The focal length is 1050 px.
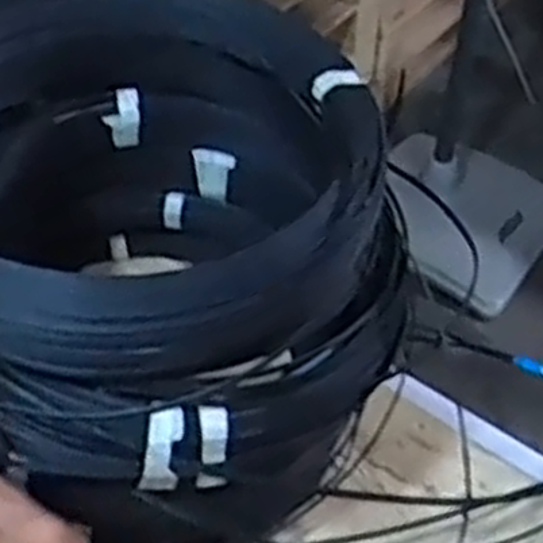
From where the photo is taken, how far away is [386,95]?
221.1 centimetres

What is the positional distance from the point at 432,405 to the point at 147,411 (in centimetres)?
29.5

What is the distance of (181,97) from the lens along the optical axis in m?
0.777

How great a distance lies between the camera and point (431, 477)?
0.765 m

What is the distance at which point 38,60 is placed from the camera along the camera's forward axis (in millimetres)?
765

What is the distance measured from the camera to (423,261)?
185.8 centimetres

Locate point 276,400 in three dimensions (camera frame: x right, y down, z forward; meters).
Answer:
(0.003, 0.069, 0.583)

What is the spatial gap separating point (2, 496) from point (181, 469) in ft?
0.580

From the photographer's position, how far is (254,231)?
81.9 cm

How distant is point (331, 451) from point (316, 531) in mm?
60

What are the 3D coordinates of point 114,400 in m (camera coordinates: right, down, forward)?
(-0.084, 0.068, 0.577)

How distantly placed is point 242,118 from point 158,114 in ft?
0.231

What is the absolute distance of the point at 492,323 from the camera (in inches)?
73.26

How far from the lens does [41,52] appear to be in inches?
30.04

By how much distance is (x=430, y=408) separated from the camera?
79.8cm

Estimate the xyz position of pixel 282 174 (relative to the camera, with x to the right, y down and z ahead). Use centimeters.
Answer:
(0.9, -7.2, 77.5)
